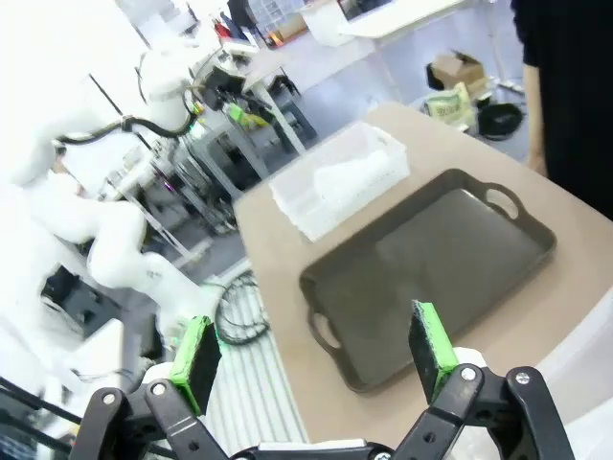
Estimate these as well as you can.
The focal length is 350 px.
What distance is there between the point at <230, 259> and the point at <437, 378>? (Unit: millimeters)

Approximately 2416 millimeters.

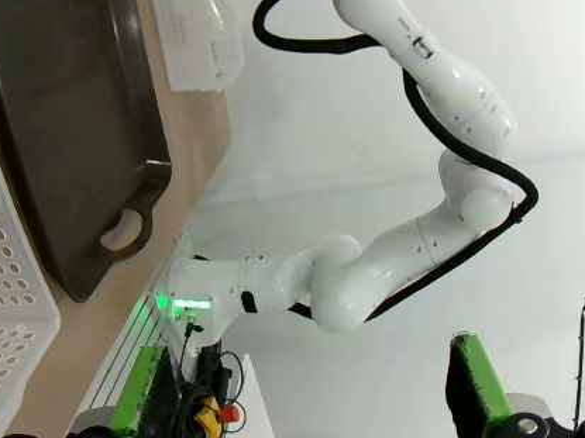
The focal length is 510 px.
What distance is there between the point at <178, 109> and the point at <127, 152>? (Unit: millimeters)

Approximately 207 millimeters.

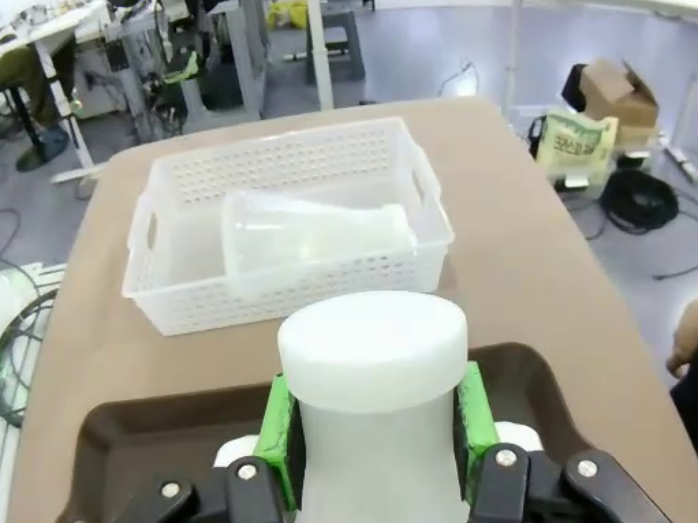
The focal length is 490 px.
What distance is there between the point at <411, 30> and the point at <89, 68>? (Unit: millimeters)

Approximately 2115 millimeters.

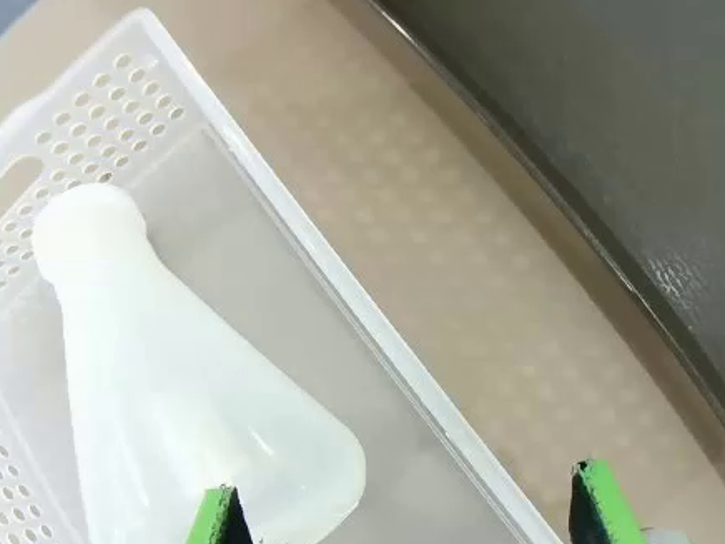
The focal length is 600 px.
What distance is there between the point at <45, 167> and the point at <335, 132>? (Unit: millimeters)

Approximately 134 millimeters.

